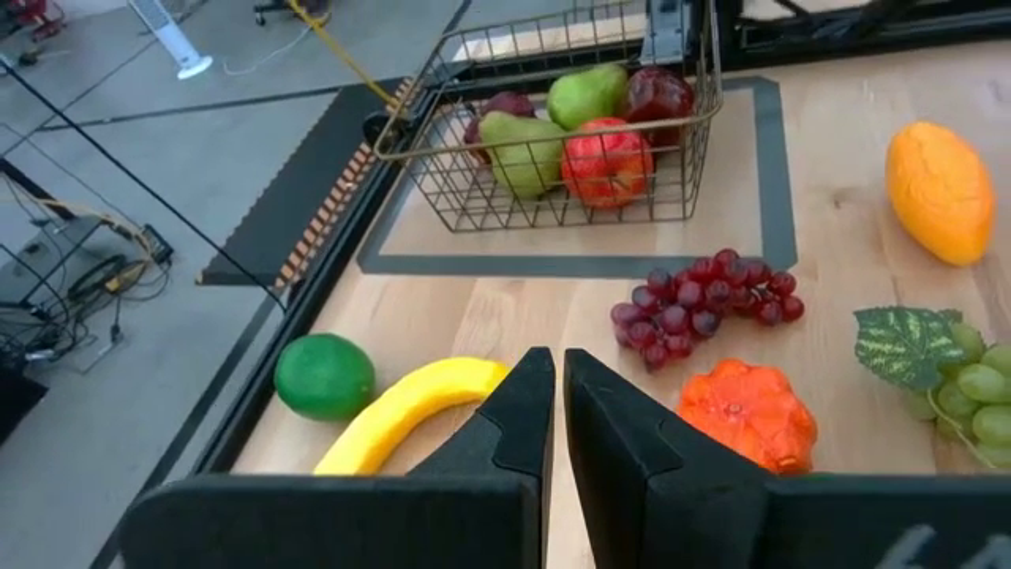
Prompt: Suppose two copies of the lime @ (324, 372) slid sideways at the same speed in opposite directions. Which way, right or left, is the one that exits the photo first going? Answer in JSON.
Response: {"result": "left"}

Prompt: Reading this image like a line of Arabic text, which would you reach first, the dark red fruit @ (781, 285) or the lime? Answer in JSON.
Response: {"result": "the dark red fruit"}

Prompt: Suppose the robot picks up the banana, then the red apple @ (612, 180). Which way does its hand move between the picks, left or right? Answer in JSON.
Response: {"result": "right"}

Prompt: Would a robot be mistaken if it reported that the dark red fruit @ (781, 285) appears right of the red apple in the camera image? Answer in JSON.
Response: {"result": "no"}

Prompt: Scanning this photo from top to bottom, which do you reach first, the lime or the dark red fruit @ (781, 285)? Answer in JSON.
Response: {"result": "the dark red fruit"}

Prompt: If the picture were mirrored top-to-bottom, would the dark red fruit @ (781, 285) then sit nearer the bottom edge than the banana? Answer in JSON.
Response: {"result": "yes"}

